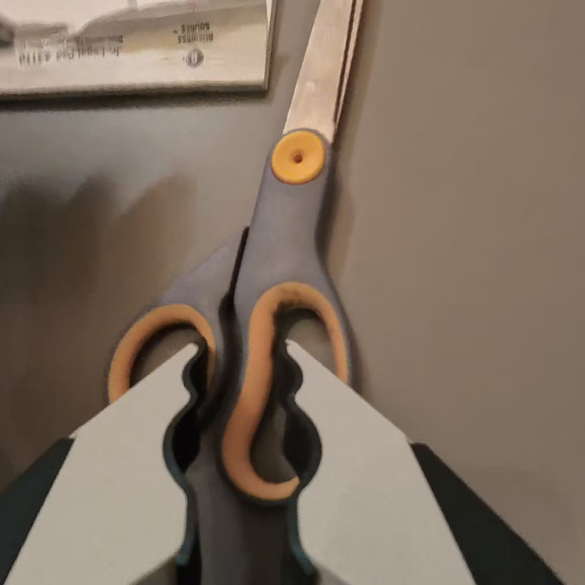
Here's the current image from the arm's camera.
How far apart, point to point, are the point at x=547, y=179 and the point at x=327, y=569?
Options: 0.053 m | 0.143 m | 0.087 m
0.143 m
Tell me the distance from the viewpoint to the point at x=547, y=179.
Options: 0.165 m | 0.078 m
0.165 m
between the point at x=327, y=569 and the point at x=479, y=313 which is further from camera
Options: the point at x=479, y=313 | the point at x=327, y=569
the point at x=479, y=313
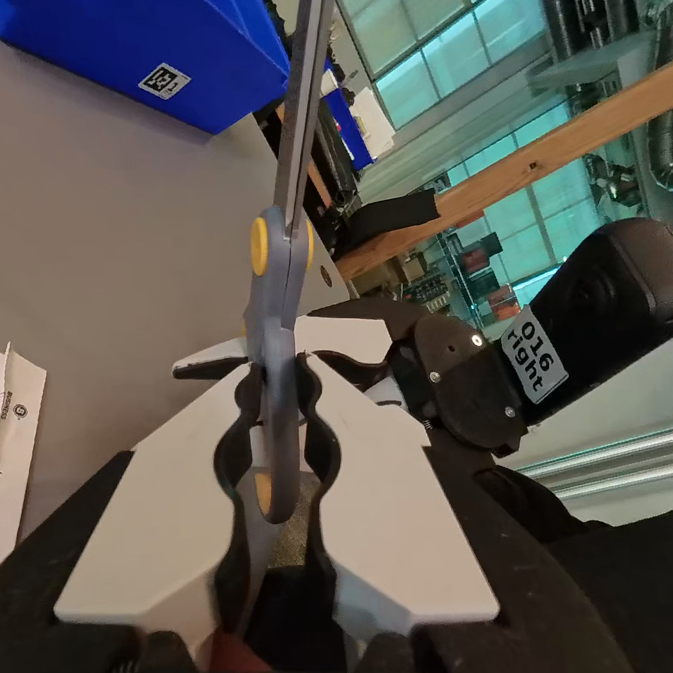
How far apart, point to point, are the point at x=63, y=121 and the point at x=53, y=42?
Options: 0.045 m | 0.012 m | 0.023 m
0.045 m
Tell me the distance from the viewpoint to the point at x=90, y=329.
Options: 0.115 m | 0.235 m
0.235 m
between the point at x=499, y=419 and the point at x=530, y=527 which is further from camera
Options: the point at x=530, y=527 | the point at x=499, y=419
the point at x=530, y=527
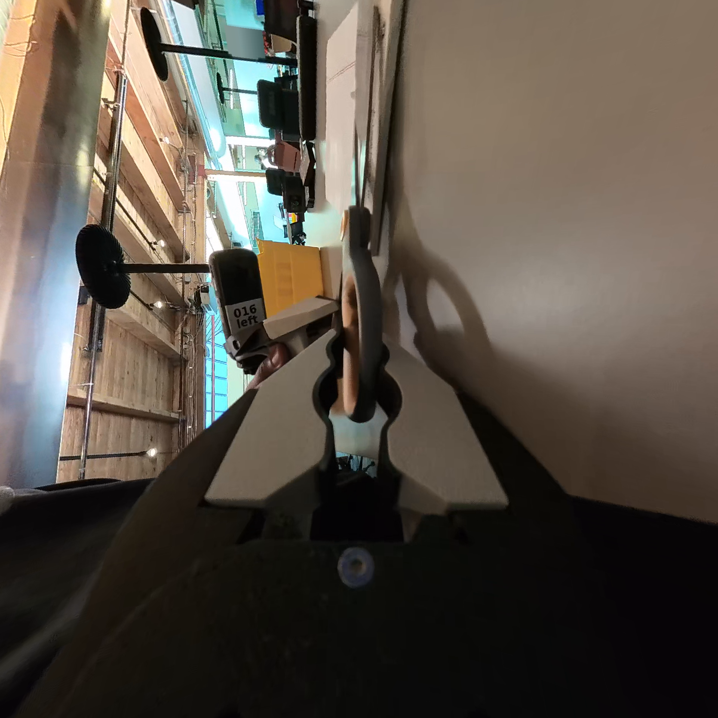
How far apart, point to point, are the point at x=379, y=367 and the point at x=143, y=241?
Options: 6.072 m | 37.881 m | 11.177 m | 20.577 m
6.072 m
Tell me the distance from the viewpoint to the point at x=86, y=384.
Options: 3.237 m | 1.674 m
3.237 m
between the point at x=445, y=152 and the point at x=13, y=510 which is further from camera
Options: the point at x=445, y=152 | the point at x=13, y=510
the point at x=13, y=510
